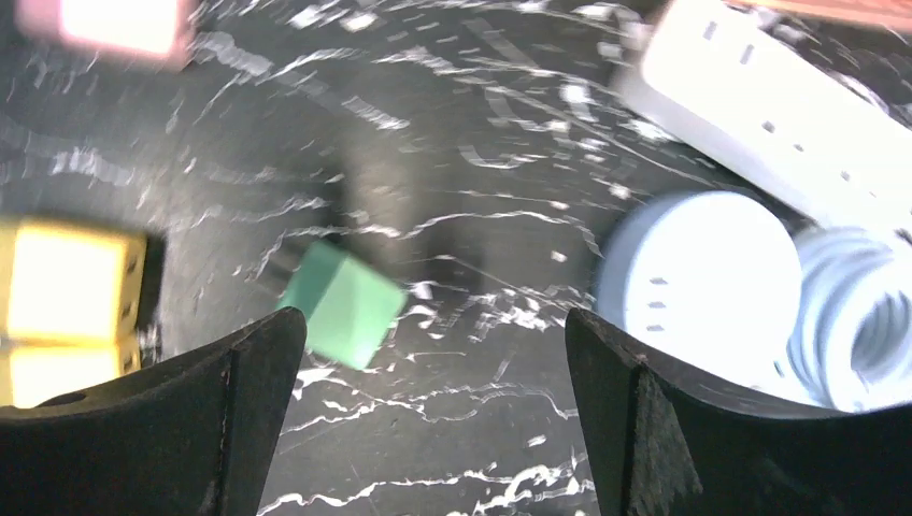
the green cube width (mm): 46
spatial distance the green cube seen at (350, 301) to the white power strip seen at (720, 85) (mm): 195
